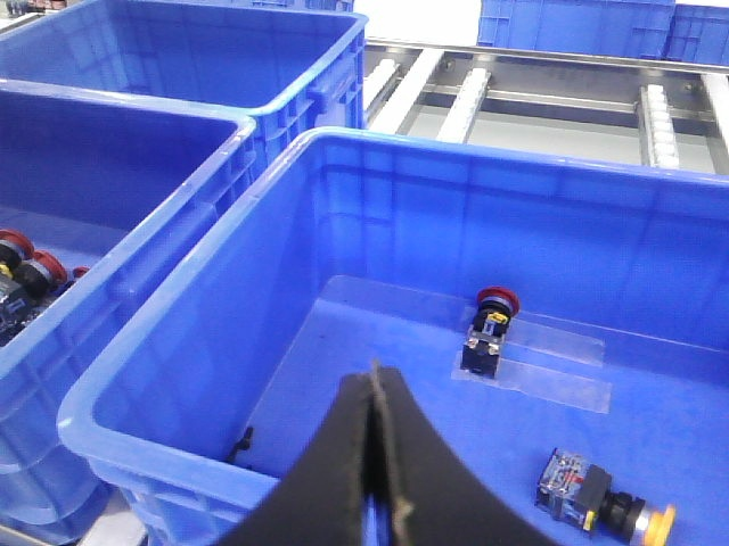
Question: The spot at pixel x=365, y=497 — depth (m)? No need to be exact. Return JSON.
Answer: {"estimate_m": 0.08}

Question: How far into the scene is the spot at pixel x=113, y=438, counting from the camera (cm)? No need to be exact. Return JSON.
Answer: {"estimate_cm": 25}

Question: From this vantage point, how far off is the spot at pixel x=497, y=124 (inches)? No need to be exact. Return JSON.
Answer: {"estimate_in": 40}

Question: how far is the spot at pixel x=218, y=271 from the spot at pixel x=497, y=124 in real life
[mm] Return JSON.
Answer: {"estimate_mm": 781}

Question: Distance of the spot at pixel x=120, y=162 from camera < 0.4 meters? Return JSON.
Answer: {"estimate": false}

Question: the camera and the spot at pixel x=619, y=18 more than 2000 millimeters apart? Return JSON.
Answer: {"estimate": false}

